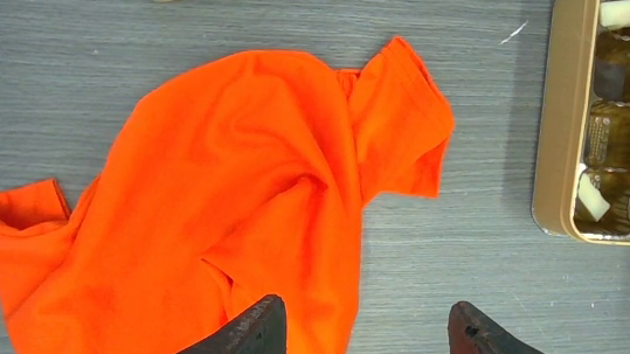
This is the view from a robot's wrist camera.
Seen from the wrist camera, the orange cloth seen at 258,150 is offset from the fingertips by 73mm to the left.
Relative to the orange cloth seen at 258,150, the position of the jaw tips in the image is lower.
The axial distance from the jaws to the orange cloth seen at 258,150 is 177mm.
